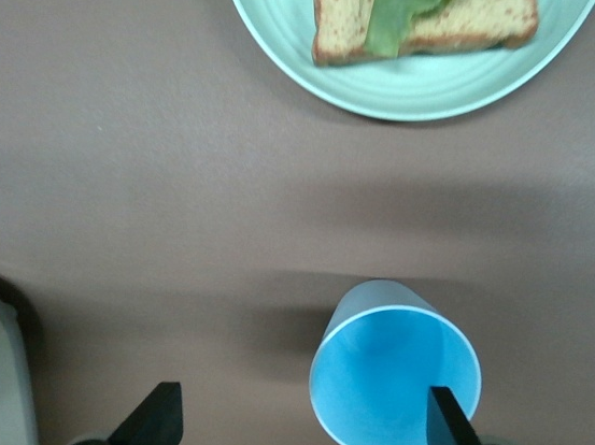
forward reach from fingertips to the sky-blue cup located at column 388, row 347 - 10 cm
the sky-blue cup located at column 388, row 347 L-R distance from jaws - right by 5 cm
